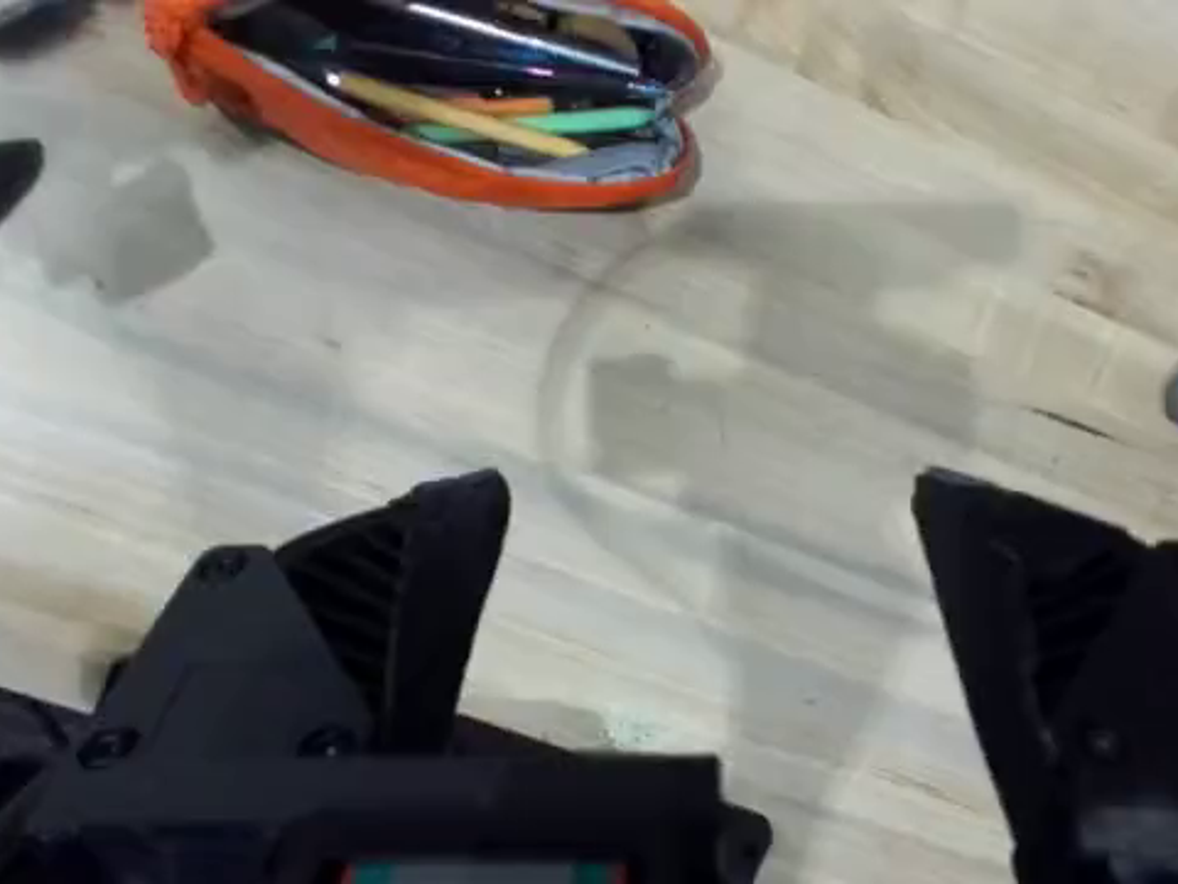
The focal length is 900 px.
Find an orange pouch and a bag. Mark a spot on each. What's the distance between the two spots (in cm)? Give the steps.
Orange pouch: pixel (229, 74), depth: about 34.3 cm
Bag: pixel (283, 60), depth: about 37.3 cm
Offset across the image: about 1.9 cm
Depth offset = 37.3 - 34.3 = 3.0 cm
Distance = sqrt(offset across the image^2 + depth offset^2) = sqrt(1.9^2 + 3.0^2) = 3.6 cm
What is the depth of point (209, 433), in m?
0.454
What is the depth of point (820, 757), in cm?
51.7
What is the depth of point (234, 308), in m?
0.443
